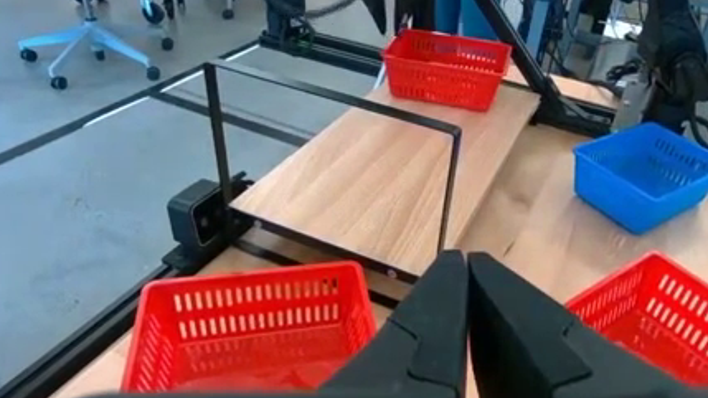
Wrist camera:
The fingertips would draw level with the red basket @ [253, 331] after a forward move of 243 mm.
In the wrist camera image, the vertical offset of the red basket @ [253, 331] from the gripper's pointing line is 190 mm down.
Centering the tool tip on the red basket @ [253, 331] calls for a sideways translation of 141 mm left.
